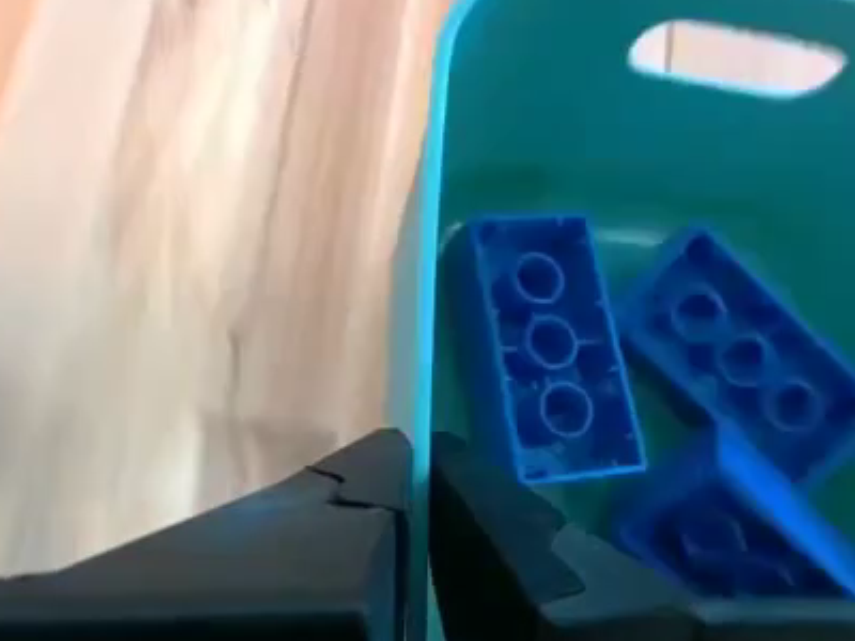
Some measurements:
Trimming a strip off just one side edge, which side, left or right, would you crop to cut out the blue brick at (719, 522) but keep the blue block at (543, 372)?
Right.
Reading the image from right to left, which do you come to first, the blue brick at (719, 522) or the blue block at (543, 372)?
The blue brick.
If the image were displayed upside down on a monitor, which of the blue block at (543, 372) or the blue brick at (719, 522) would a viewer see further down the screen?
The blue block.
